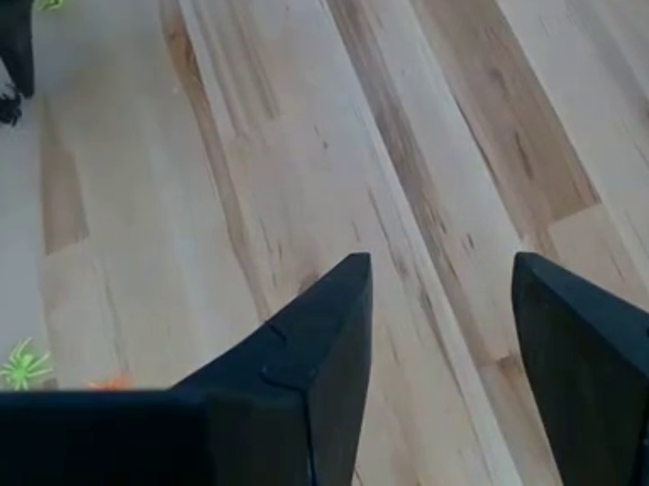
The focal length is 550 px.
Before grasping the black spider at (5, 105), does the gripper need to go left? Answer in JSON. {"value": true}
If the hand keeps moving straight where it points, how far until the fingertips are level with the black spider at (5, 105) in mm? Answer in JSON. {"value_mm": 259}
